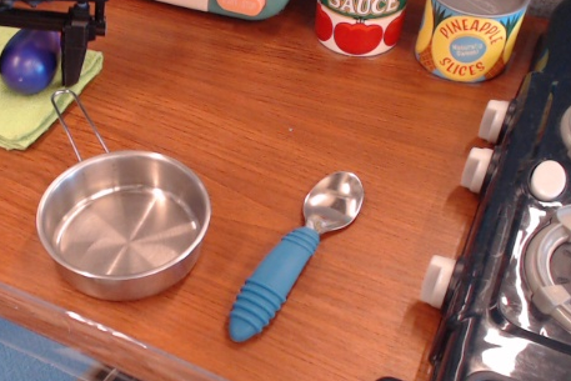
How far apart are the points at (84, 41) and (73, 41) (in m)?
0.007
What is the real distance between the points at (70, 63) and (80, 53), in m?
0.01
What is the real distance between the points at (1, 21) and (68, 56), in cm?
4.8
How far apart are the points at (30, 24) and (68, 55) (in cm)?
3.1
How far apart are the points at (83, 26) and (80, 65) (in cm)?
3.0
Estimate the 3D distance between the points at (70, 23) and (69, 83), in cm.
4.5
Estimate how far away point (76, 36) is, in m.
0.49
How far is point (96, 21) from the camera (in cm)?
49.7
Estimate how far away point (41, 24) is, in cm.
49.7
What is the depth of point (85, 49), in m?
0.50
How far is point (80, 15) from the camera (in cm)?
49.1
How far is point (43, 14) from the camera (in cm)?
49.4
